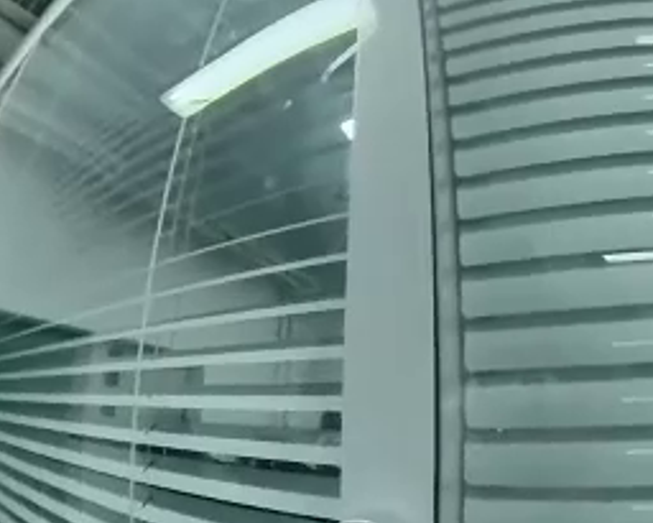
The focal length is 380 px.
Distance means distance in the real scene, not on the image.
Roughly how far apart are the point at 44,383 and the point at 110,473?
14.8 centimetres

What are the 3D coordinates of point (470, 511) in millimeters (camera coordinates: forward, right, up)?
(103, 48, -81)

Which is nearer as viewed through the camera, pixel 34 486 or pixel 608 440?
pixel 608 440

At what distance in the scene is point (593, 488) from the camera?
9.0cm

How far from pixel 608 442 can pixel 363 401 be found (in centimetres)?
8.5

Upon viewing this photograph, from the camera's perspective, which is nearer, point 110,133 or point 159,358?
point 159,358

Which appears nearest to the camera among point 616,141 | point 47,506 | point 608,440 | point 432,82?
point 608,440

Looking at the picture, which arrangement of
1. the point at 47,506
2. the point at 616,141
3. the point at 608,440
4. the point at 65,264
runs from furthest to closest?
the point at 65,264, the point at 47,506, the point at 616,141, the point at 608,440

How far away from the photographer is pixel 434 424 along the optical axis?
11.1 centimetres

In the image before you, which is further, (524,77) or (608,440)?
(524,77)

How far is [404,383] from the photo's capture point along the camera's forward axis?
0.398 feet

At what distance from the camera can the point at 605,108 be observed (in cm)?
13.9

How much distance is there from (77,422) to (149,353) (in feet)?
0.34

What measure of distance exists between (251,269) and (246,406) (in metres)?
0.07

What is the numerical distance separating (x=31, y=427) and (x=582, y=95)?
473 millimetres

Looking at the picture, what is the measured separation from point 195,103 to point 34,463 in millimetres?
344

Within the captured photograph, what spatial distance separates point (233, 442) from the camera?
0.18 meters

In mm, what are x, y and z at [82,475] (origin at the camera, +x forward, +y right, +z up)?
(236, -189, -148)

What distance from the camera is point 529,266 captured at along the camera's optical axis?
129 millimetres

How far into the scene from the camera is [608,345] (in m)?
0.11

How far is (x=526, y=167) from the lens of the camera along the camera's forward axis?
145 mm

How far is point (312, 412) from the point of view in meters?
0.16

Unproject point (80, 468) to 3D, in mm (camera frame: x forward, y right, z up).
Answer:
(240, -192, -144)
